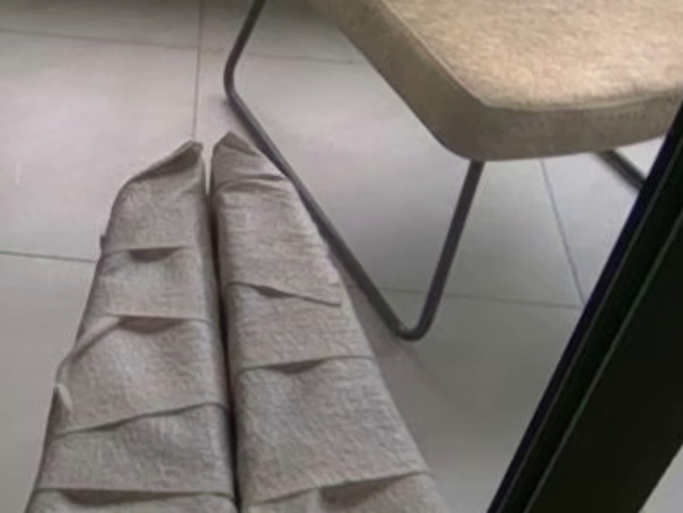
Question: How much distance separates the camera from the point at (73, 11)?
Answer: Close to 201.0 cm.

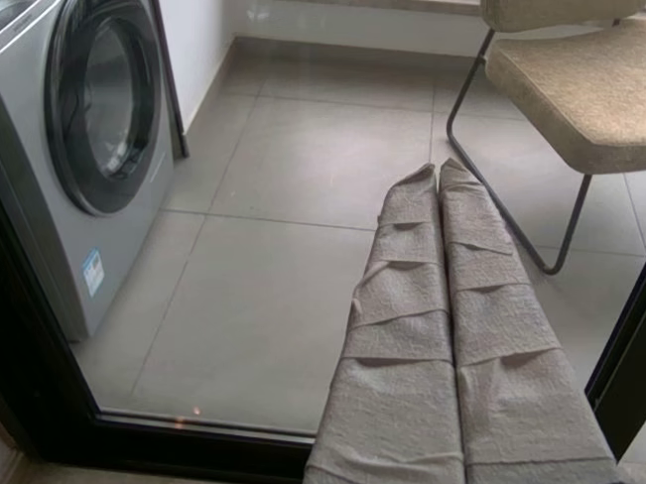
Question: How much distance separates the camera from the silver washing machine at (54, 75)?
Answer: Close to 110.7 cm.

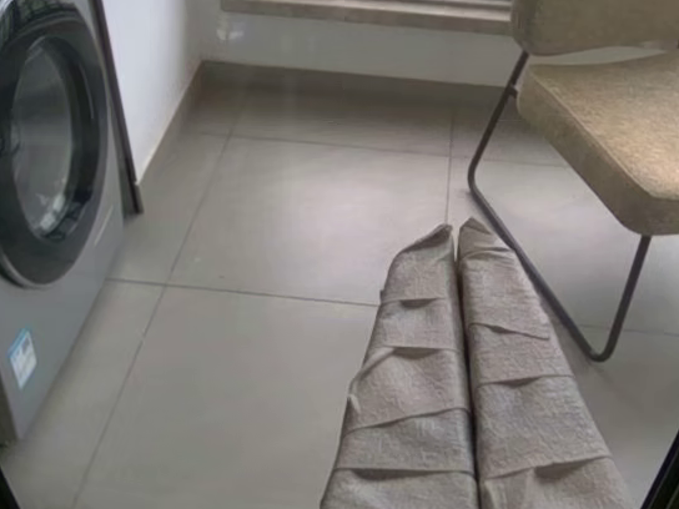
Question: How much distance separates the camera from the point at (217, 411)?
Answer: Close to 147.2 cm.

